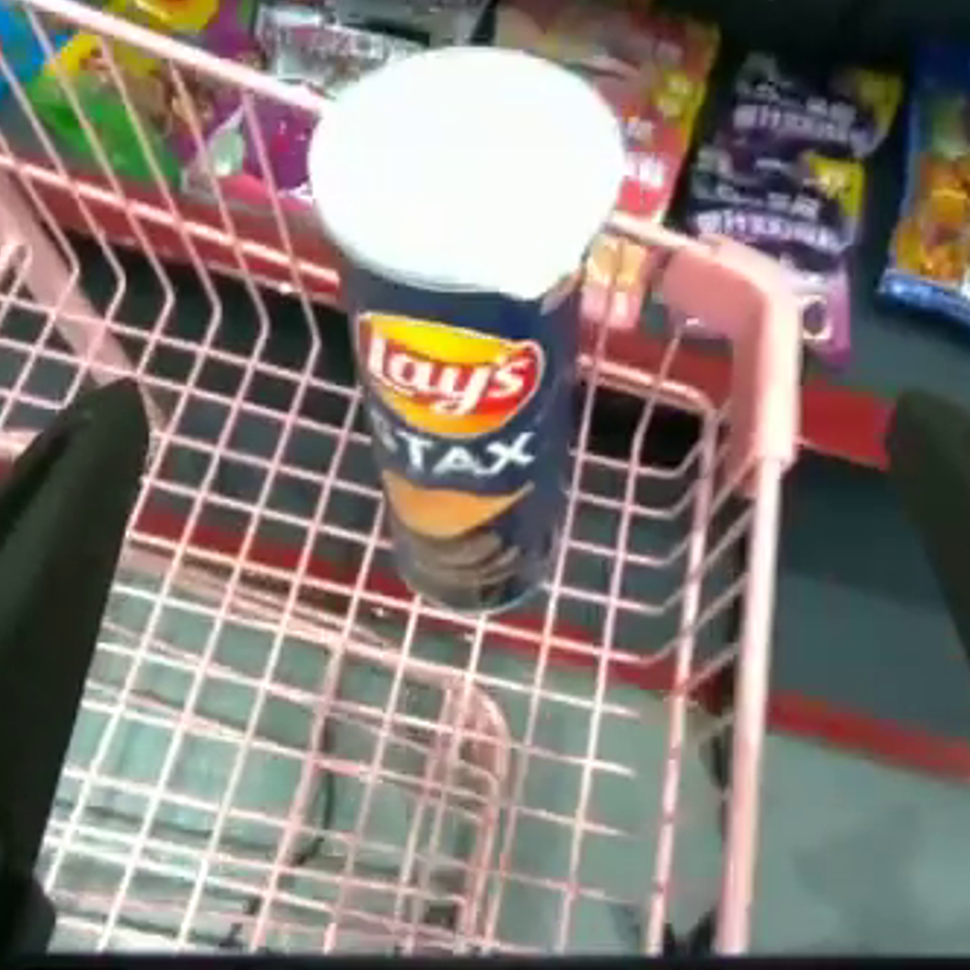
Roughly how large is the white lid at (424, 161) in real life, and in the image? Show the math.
Physical size ~ 7.0 cm
Opposite edges: (311, 145), (617, 189)
Size in the image = sqrt((617 - 311)**2 + (189 - 145)**2) = 309 px
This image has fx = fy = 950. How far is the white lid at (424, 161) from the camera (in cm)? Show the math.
Distance from the camera = focal length * physical size / size in the image = 950 * 7.0 / 309 = 21.5 cm
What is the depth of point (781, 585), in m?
0.933
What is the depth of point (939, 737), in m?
0.904
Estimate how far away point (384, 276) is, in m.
0.208
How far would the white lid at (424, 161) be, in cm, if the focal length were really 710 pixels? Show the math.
Distance from the camera = focal length * physical size / size in the image = 710 * 7.0 / 309 = 16.1 cm
